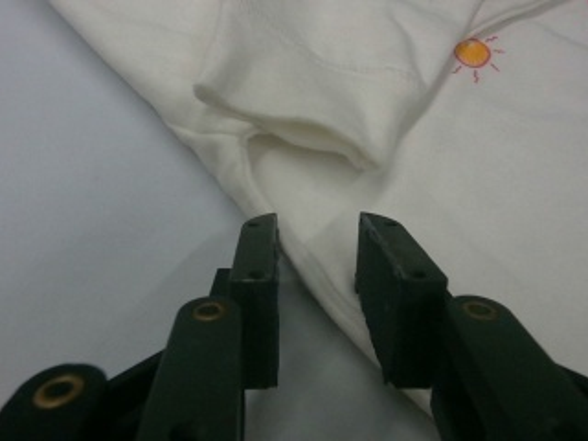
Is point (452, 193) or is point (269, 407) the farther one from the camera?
point (452, 193)
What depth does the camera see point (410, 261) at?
about 7.3 centimeters
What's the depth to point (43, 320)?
about 10.6 centimeters
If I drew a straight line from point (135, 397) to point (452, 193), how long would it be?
about 10.6 centimeters
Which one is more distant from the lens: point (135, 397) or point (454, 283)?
point (454, 283)
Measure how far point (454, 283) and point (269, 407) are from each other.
about 6.0 centimeters
